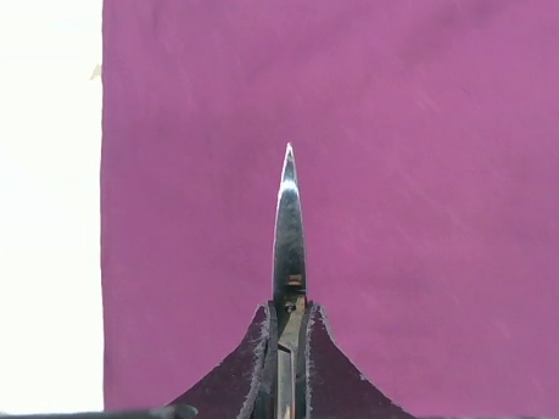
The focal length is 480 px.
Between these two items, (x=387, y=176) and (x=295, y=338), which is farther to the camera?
(x=387, y=176)

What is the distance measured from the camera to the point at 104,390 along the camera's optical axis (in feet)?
0.978

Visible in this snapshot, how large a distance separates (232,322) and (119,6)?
0.600 feet

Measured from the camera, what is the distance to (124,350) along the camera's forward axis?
0.291m

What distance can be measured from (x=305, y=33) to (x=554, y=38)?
4.79 inches

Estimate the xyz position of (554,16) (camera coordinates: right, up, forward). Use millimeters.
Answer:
(131, 92, 217)

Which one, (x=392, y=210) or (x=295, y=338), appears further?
(x=392, y=210)

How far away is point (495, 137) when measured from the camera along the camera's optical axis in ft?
0.753

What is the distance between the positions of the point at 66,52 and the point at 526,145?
25.2 centimetres

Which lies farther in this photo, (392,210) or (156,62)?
(156,62)

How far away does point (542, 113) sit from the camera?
223 mm

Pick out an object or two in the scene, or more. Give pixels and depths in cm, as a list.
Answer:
- scissors (289, 227): 14.0 cm

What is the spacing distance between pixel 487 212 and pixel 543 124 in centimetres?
5.0

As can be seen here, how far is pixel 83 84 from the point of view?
27.7 cm

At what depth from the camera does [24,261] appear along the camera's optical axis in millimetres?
300

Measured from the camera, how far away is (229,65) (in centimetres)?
25.6

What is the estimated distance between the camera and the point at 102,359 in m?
0.295

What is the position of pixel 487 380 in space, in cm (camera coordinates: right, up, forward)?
(11.3, -9.3, 24.3)
